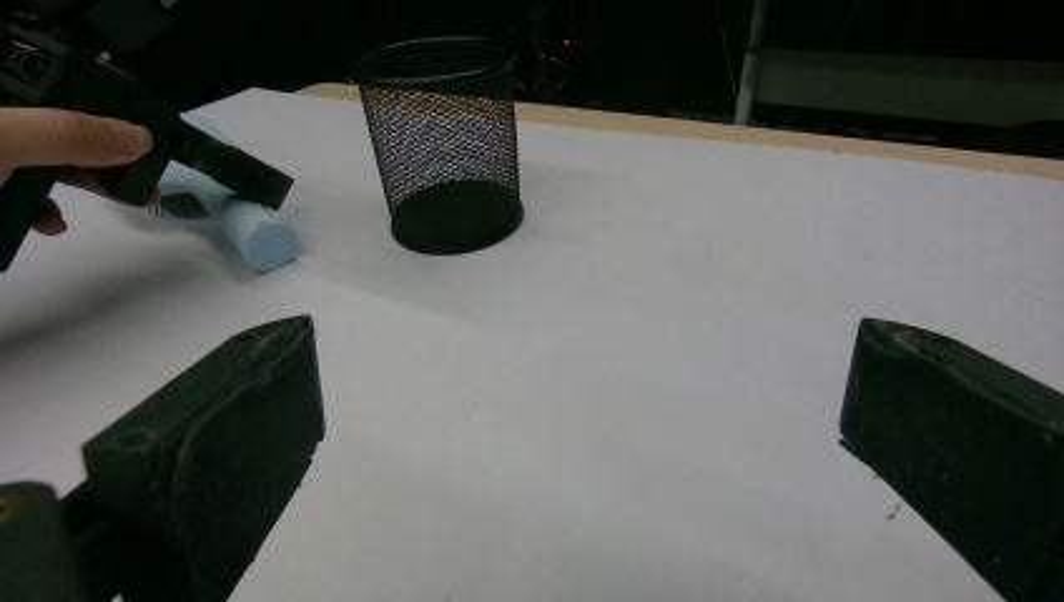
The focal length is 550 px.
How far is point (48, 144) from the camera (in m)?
0.225
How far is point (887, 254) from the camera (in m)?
0.284
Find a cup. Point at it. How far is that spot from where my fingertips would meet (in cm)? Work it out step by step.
Where the fingertips would meet: pixel (574, 332), depth ~ 11.2 cm
Cup: pixel (432, 81), depth ~ 25.3 cm
Ahead = object depth - fingertip depth = 25.3 - 11.2 = 14.1 cm
Right of the fingertips ~ -5.4 cm
Down from the fingertips ~ -10.8 cm
Straight-line distance = sqrt(ahead**2 + right**2 + down**2) = sqrt(14.1**2 + (-5.4)**2 + (-10.8)**2) = 18.6 cm
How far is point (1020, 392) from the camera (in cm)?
6.8
